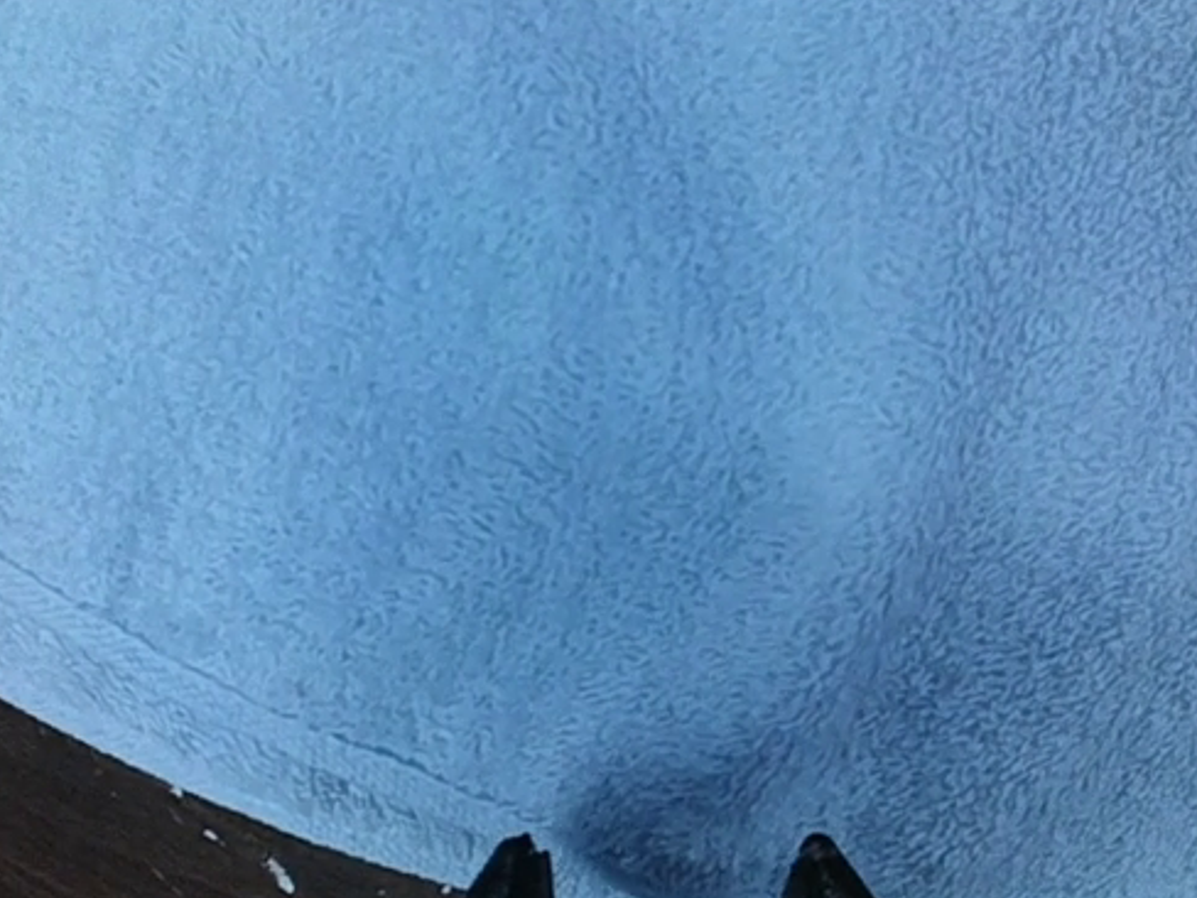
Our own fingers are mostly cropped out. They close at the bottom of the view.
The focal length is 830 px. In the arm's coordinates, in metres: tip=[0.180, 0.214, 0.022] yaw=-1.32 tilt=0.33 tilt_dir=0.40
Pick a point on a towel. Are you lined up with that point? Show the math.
Towel: pixel (670, 361)
Spot straight below the gripper: (670, 820)
Gap right in the picture ≈ 0.001 m
Gap up in the picture ≈ 0.062 m
Picture right, in the arm's axes = (cos(yaw), sin(yaw)) = (cos(-1.32), sin(-1.32)) = (0.248, -0.969)
Picture up, in the arm's axes = (-sin(yaw), cos(yaw)) = (0.969, 0.248)
Move = gap right × picture right + gap up × picture up = 0.001 × (0.248, -0.969) + 0.062 × (0.969, 0.248) = (0.060, 0.014) m
New position = tip + move = (0.180, 0.214) + (0.060, 0.014) = (0.240, 0.228) m
Distance to move = √(0.060² + 0.014²) = 0.062 m
Lined up (within 0.02 m)? 0.062 ≥ 0.02, so no
